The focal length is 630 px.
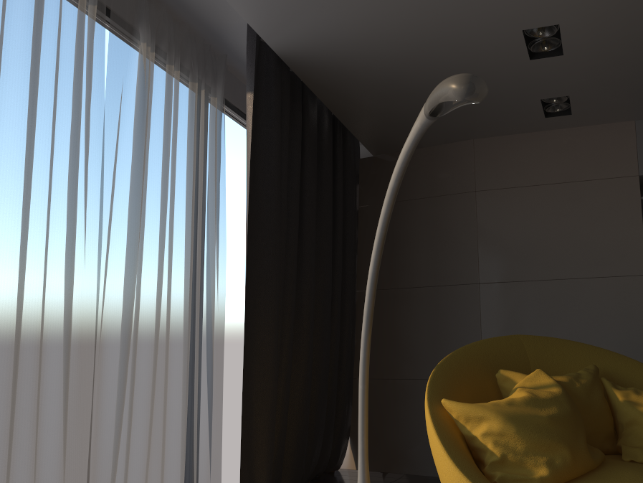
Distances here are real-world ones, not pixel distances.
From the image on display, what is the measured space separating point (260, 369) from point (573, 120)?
2.74 m

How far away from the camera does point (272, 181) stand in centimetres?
355

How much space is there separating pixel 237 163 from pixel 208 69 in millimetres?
677

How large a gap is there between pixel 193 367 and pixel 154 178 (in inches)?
39.4

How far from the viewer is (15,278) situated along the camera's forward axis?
232 centimetres

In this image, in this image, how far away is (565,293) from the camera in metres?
4.27

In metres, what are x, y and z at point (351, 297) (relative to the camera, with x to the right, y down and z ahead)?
(0.23, 0.42, 4.78)

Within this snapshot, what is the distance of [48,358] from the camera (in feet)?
8.22

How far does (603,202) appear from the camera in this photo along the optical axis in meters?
4.24

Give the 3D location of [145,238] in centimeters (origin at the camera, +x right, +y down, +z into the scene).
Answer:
(-83, -1, 314)

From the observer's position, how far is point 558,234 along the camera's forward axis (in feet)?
14.3

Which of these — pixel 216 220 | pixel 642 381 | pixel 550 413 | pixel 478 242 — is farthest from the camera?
pixel 478 242

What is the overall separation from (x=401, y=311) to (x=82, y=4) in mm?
3066

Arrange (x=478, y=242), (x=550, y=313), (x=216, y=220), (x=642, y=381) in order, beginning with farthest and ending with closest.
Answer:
1. (x=478, y=242)
2. (x=550, y=313)
3. (x=216, y=220)
4. (x=642, y=381)

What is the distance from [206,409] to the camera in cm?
349

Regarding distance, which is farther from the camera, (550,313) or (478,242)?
(478,242)

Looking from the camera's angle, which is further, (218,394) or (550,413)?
(218,394)

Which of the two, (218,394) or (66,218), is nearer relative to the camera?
(66,218)

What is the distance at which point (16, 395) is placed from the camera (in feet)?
7.51

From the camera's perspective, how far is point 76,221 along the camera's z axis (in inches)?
102

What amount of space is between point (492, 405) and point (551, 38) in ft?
6.37

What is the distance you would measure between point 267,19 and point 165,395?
1.86 m

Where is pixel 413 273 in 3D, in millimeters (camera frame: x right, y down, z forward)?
(712, 251, 4852)
